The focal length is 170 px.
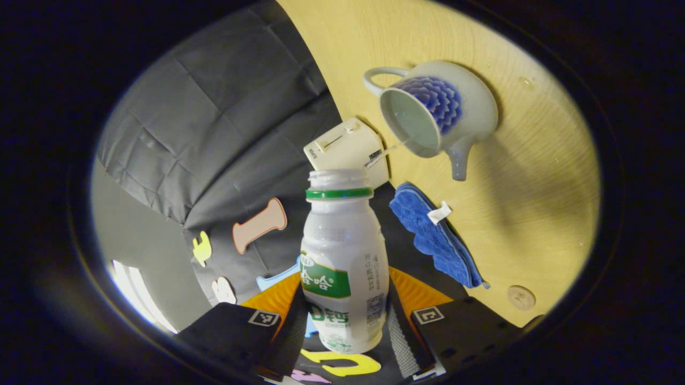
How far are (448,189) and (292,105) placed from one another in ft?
1.963

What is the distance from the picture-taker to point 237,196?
746 mm

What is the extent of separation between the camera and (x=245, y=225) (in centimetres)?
66.9

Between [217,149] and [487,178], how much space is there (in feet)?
2.762

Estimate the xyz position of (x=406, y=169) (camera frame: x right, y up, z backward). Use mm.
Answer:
(162, 75, -402)

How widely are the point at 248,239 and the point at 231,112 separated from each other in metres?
0.617

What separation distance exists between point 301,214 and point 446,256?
1.633 feet

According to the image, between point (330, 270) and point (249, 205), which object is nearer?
point (330, 270)

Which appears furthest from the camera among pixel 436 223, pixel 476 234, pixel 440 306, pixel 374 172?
pixel 374 172

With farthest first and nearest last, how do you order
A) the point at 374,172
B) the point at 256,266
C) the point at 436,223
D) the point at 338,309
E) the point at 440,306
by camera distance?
1. the point at 256,266
2. the point at 374,172
3. the point at 436,223
4. the point at 338,309
5. the point at 440,306

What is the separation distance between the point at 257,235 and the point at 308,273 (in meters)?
0.647

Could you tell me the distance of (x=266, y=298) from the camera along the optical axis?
0.085 m

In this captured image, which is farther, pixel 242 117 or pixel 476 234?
pixel 242 117

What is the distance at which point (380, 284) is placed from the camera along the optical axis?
0.093 metres

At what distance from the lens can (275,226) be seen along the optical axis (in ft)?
2.040

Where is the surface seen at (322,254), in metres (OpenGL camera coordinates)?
(-0.010, -0.036, -0.087)

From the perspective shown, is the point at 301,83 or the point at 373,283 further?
the point at 301,83

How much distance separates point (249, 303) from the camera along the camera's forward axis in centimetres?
7.5

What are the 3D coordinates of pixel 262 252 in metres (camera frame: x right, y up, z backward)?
(-0.318, -0.261, -0.602)

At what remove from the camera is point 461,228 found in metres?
0.299

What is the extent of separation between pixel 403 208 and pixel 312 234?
1.350ft

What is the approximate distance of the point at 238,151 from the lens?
603 millimetres

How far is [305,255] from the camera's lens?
9.3 centimetres
